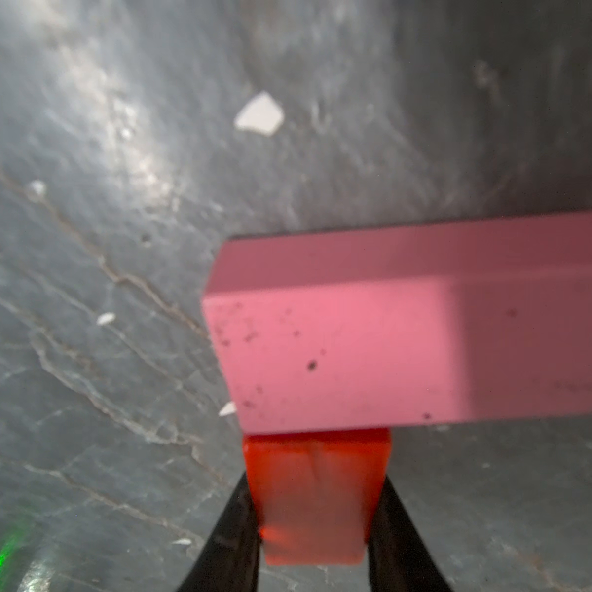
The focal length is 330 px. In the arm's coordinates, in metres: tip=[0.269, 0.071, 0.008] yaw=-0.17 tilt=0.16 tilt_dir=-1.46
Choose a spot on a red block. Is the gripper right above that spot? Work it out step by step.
Red block: pixel (312, 518)
Going straight down, the gripper lands at: (319, 485)
Gap right in the picture ≈ -0.003 m
Gap up in the picture ≈ 0.009 m, after correcting for the viewing angle (in raw pixels, the point is below the landing spot)
Picture right, in the arm's axes = (cos(yaw), sin(yaw)) = (cos(-0.17), sin(-0.17)) = (0.986, -0.169)
Picture up, in the arm's axes = (-sin(yaw), cos(yaw)) = (0.169, 0.986)
Move = gap right · picture right + gap up · picture up = -0.003 · (0.986, -0.169) + 0.009 · (0.169, 0.986) = (-0.001, 0.009) m
New position = tip + move = (0.269, 0.071) + (-0.001, 0.009) = (0.268, 0.080) m
Distance to move = √((-0.001)² + 0.009²) = 0.009 m
Lined up (within 0.02 m)? 0.009 < 0.02, so yes
